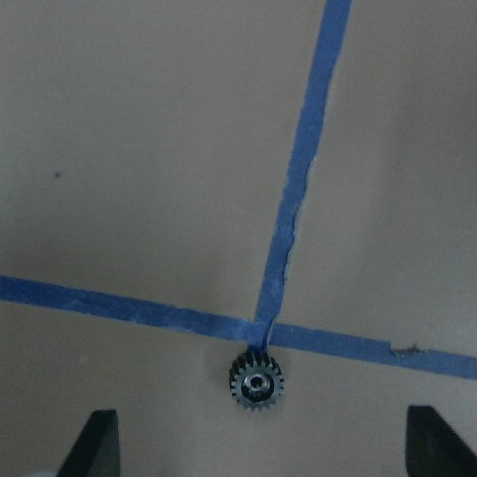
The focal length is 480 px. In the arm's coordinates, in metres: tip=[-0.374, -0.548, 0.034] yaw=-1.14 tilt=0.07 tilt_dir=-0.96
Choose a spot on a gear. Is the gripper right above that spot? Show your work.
Gear: at (254, 373)
Spot straight below the gripper: (248, 384)
Gap right in the picture ~ 0.003 m
Gap up in the picture ~ 0.004 m
Picture right, in the arm's axes = (cos(yaw), sin(yaw)) = (cos(-1.14), sin(-1.14)) = (0.418, -0.909)
Picture up, in the arm's axes = (-sin(yaw), cos(yaw)) = (0.909, 0.418)
Move = gap right * picture right + gap up * picture up = 0.003 * (0.418, -0.909) + 0.004 * (0.909, 0.418) = (0.005, -0.001) m
Goal = tip + move = (-0.374, -0.548) + (0.005, -0.001) = (-0.369, -0.549) m
Distance to move = sqrt(0.005**2 + (-0.001)**2) = 0.005 m
Lined up (within 0.02 m)? 0.005 < 0.02, so yes
